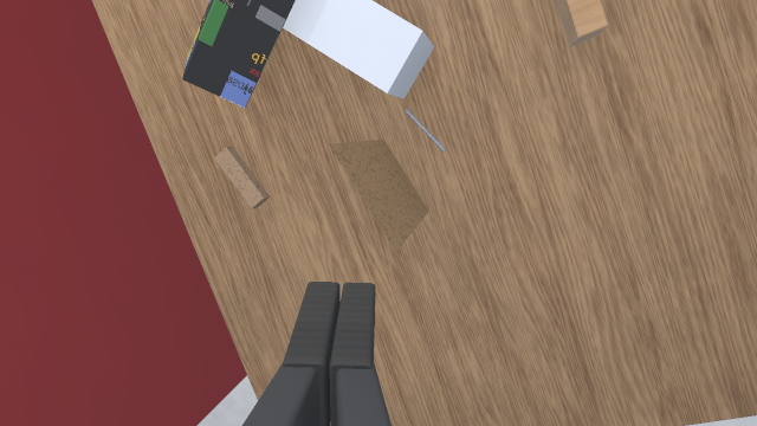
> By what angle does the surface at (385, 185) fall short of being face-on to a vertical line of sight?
90°
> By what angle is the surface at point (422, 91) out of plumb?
90°
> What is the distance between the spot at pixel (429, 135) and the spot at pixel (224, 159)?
194 millimeters
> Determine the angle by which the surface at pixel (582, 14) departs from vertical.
90°
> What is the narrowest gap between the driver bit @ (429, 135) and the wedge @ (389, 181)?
30 millimeters
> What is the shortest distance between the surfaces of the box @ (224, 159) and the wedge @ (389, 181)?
83 millimeters
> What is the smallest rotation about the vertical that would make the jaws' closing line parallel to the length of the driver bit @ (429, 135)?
43°
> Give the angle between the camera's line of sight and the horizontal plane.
72°
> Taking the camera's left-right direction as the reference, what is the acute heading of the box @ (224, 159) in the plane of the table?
52°
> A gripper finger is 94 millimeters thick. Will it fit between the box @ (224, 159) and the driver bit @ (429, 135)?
Yes
